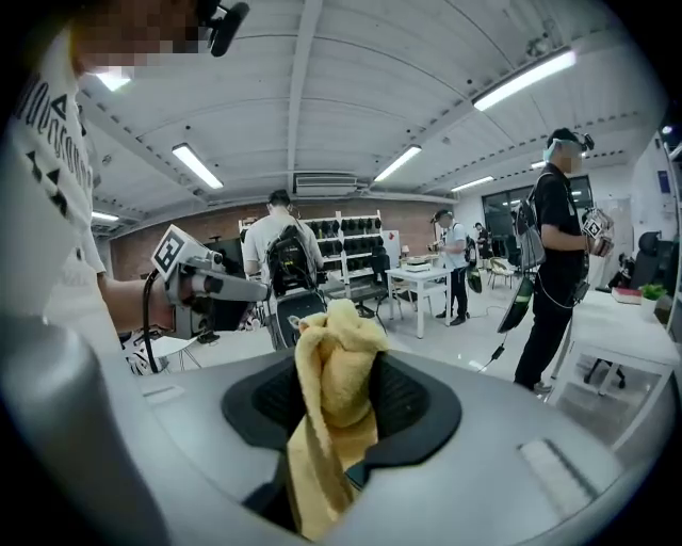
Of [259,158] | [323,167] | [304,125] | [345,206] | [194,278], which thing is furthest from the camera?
[345,206]

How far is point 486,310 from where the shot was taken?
2.094 meters

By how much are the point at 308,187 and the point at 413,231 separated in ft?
10.975

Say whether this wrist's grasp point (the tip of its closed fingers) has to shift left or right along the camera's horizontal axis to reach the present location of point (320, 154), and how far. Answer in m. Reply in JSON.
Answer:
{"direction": "left", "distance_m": 0.413}

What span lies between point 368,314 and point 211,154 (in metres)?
3.359

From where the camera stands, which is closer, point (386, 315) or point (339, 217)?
point (386, 315)

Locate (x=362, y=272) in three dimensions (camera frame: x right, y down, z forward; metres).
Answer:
(0.453, 0.107, 3.798)

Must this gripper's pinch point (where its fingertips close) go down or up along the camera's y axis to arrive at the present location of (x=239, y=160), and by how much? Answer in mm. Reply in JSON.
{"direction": "up", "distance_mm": 1874}

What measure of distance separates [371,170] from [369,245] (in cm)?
175.8

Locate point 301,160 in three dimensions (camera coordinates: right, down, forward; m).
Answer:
(-0.790, -1.982, 2.582)

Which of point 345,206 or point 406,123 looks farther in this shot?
point 345,206

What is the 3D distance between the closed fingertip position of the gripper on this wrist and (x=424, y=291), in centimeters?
202.0

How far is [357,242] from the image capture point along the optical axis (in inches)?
143.23

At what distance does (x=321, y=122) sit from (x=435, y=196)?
4.248 metres

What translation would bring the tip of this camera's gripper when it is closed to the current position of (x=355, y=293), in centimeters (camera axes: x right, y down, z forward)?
(14.6, 25.8, 180.0)

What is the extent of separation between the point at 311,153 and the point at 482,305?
4041 millimetres

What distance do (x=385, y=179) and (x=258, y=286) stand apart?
14.623 ft

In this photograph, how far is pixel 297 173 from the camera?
2.895m

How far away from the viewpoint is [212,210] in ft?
10.074

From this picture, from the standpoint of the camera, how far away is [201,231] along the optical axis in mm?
3041

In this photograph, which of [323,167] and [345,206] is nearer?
[323,167]

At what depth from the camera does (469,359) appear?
4.164 ft

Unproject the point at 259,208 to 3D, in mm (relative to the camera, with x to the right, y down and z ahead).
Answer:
(-2009, -1417, 3433)

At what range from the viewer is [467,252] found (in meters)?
1.806

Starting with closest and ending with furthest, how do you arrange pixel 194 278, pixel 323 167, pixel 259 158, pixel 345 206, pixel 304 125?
pixel 194 278
pixel 304 125
pixel 259 158
pixel 323 167
pixel 345 206

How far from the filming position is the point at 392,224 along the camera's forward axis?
14.585 ft

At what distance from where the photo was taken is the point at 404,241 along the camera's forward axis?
4605mm
